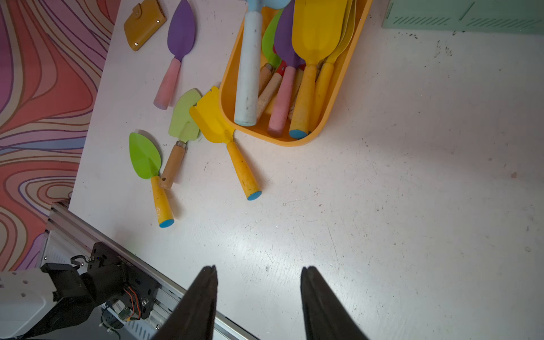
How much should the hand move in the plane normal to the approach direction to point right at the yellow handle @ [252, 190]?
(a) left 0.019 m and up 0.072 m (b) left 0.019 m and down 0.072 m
(b) left 0.019 m and down 0.072 m

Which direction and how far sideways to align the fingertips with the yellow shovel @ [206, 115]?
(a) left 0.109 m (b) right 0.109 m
(a) left 0.109 m

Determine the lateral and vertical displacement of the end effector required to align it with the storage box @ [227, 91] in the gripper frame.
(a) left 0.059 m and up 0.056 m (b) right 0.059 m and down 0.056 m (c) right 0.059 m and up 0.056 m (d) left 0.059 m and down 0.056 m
(a) left 0.059 m and up 0.056 m

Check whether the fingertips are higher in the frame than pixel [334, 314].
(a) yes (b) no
(a) yes

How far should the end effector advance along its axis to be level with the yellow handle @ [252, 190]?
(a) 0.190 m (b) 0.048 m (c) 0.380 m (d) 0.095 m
(a) 0.190 m

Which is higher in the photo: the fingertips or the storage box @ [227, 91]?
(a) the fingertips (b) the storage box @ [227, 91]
(b) the storage box @ [227, 91]

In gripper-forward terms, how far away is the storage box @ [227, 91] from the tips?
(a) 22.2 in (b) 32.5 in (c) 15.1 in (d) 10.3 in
(d) 10.3 in

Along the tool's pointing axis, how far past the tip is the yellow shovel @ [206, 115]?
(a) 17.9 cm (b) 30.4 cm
(b) 30.4 cm

